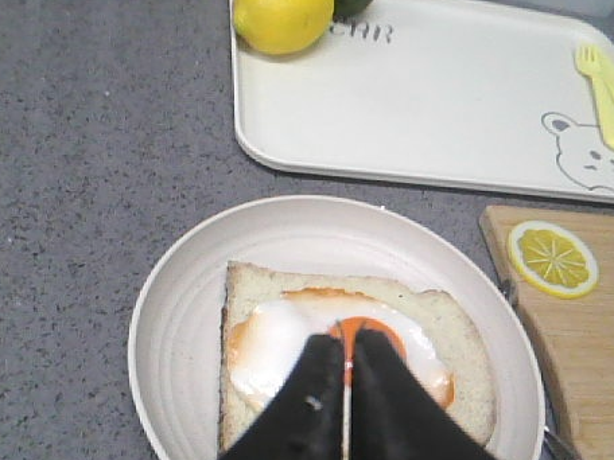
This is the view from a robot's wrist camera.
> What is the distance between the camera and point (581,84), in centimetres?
about 59.0 centimetres
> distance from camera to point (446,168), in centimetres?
about 46.3 centimetres
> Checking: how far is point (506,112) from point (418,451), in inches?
about 19.5 inches
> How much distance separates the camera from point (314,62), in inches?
about 20.3 inches
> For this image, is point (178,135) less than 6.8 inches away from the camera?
no
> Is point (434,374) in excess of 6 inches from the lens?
yes
